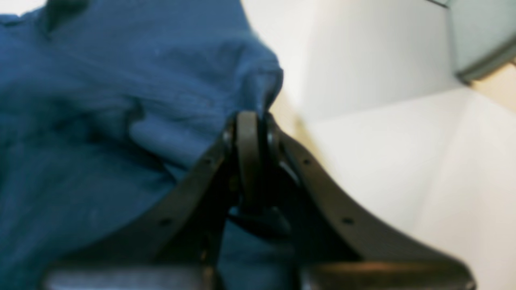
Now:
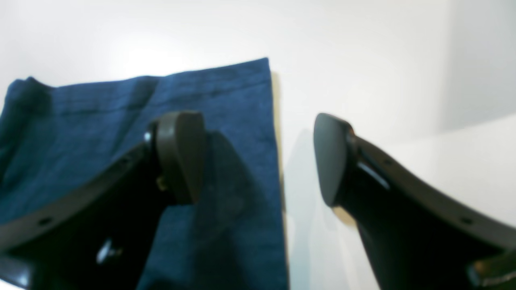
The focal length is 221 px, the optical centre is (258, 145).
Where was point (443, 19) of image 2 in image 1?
[305, 60]
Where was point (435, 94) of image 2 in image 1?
[298, 106]
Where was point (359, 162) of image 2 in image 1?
on the gripper
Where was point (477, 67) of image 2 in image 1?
[324, 90]
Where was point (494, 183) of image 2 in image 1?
[332, 161]
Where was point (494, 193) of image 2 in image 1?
[332, 167]
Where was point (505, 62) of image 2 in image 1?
[341, 88]
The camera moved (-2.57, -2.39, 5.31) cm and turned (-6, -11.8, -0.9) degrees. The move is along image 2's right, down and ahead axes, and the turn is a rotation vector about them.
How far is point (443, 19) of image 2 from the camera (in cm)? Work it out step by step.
In image 1: (305, 60)
Lens distortion: small
Without the rotation = (305, 60) rotated by (6, 11.8, 0.9) degrees = (361, 26)
Disparity in x = 361 - 443 = -82 px
Pixels from centre = 361 - 258 = 103 px
Depth = (focal length × move right - pixels from centre × move ahead) / disparity = (221 × (-2.57) - 103 × 5.31) / (-82) = (-567.97 - 546.93) / (-82) = -1114.9 / (-82) = 13.6 cm
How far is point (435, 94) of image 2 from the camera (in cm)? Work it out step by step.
In image 1: (298, 106)
Lens distortion: small
Without the rotation = (298, 106) rotated by (6, 11.8, 0.9) degrees = (350, 79)
Disparity in x = 350 - 435 = -85 px
Pixels from centre = 350 - 258 = 92 px
Depth = (focal length × move right - pixels from centre × move ahead) / disparity = (221 × (-2.57) - 92 × 5.31) / (-85) = (-567.97 - 488.52) / (-85) = -1056.49 / (-85) = 12.4 cm
